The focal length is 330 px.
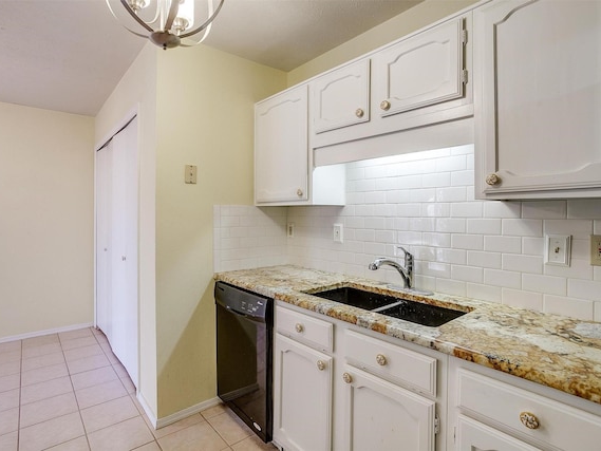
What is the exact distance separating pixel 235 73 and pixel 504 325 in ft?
6.98

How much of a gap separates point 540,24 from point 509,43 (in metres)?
0.09

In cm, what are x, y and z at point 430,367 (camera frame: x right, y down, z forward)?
(42, 46, 108)

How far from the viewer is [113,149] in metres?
2.93

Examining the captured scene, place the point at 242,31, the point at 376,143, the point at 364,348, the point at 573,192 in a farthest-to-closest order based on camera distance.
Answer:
1. the point at 242,31
2. the point at 376,143
3. the point at 364,348
4. the point at 573,192

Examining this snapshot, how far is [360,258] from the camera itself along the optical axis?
204 centimetres

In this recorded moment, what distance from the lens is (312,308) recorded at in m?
1.46

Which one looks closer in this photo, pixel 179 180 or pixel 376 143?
pixel 376 143

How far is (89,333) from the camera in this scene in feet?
11.6

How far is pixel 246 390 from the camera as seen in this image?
6.23ft

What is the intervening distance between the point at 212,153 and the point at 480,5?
5.18ft

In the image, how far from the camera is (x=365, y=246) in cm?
201

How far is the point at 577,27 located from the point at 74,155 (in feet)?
13.8

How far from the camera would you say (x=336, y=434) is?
142cm

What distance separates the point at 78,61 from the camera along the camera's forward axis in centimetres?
231

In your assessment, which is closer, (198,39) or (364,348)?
(364,348)

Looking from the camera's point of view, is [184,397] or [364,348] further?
[184,397]

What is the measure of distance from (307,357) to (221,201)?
3.85ft

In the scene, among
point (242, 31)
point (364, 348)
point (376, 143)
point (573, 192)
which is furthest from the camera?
point (242, 31)

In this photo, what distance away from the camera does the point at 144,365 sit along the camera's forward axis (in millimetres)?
2147

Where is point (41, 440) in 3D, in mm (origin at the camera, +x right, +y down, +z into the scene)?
(-1462, 1216, 1820)

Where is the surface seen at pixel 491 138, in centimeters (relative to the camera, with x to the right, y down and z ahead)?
(68, -31, 120)

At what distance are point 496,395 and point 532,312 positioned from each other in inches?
23.0
